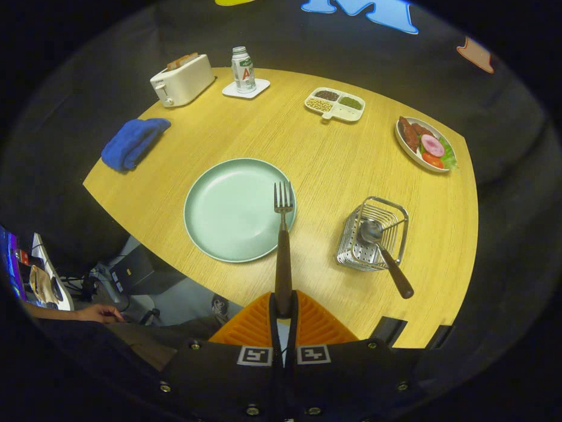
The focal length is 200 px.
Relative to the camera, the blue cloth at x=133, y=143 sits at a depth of 36.5 cm.
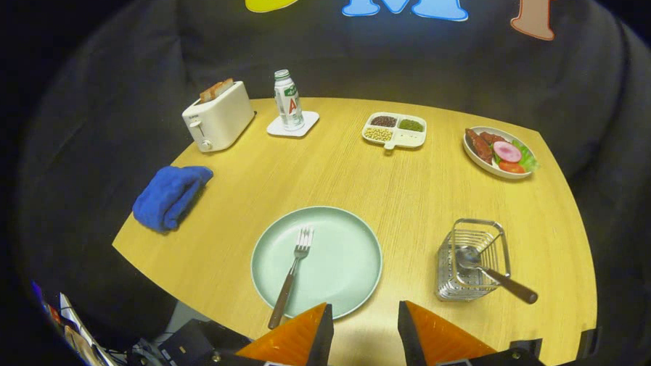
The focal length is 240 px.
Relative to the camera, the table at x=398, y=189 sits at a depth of 43.5 cm.
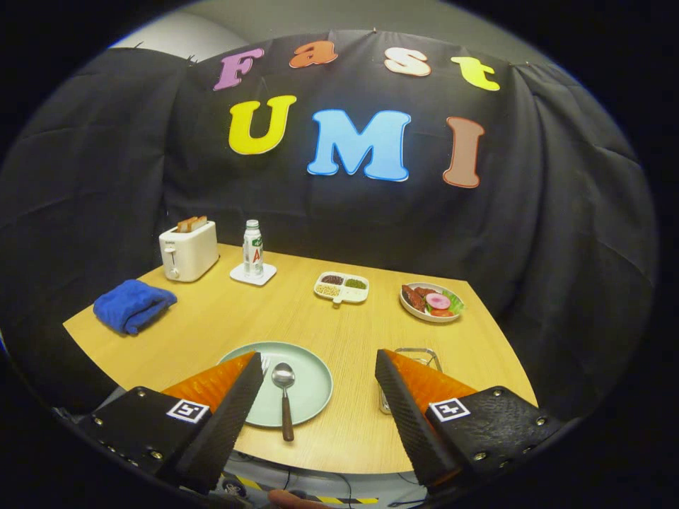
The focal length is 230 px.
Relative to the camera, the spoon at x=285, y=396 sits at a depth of 28.7 cm.
